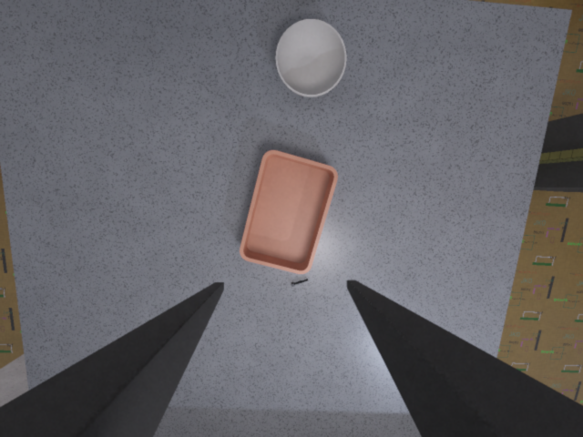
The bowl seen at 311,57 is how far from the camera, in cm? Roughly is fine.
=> 44cm
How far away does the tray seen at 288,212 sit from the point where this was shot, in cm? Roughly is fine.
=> 48cm
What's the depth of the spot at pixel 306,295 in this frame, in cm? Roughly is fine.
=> 51cm
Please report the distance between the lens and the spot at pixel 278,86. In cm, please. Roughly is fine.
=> 45cm
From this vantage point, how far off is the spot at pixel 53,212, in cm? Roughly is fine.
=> 47cm
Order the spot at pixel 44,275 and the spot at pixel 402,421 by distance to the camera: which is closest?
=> The spot at pixel 44,275
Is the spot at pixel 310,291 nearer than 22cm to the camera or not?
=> No
